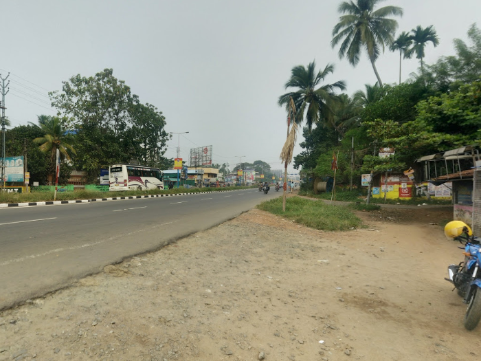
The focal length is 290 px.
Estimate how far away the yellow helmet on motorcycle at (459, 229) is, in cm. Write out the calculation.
Edge pixels: (444, 232), (471, 228)
Physical span: about 33.6 cm
Span in the image = sqrt((471 - 444)^2 + (232 - 228)^2) = 27 px
Depth = focal length * physical span / span in the image = 290 * 33.6 / 27 = 360.9 cm
